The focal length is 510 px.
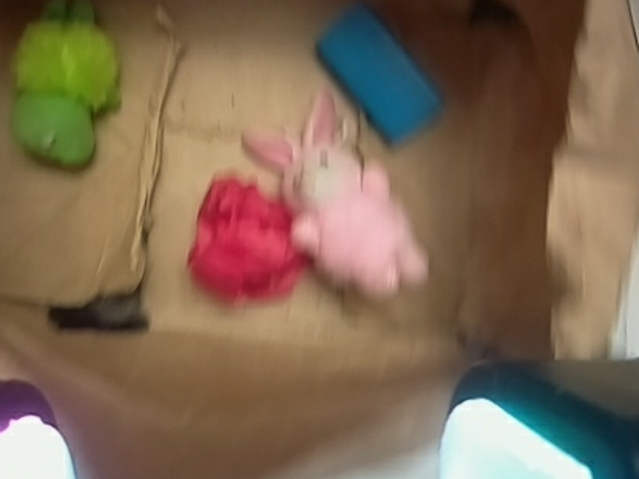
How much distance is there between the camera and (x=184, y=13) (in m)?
0.24

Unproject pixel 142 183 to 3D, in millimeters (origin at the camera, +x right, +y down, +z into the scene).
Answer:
(-86, -28, 242)

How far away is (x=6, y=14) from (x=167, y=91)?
0.299 feet

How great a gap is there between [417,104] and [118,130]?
14.7cm

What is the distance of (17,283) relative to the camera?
9.28 inches

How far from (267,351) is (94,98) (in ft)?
0.47

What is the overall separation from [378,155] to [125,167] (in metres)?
0.13

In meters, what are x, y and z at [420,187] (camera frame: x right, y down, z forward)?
(0.051, -0.026, 0.266)

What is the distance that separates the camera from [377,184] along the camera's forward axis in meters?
0.24

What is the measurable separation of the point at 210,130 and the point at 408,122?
9.7 cm

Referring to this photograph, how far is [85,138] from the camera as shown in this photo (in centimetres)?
22.5

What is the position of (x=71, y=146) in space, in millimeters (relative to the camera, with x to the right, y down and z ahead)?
(-113, -43, 220)

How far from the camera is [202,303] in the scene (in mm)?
251

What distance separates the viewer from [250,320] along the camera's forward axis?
0.25 metres

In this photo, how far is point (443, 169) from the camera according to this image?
0.872 ft

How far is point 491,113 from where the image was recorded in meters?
0.26

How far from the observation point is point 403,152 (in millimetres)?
265
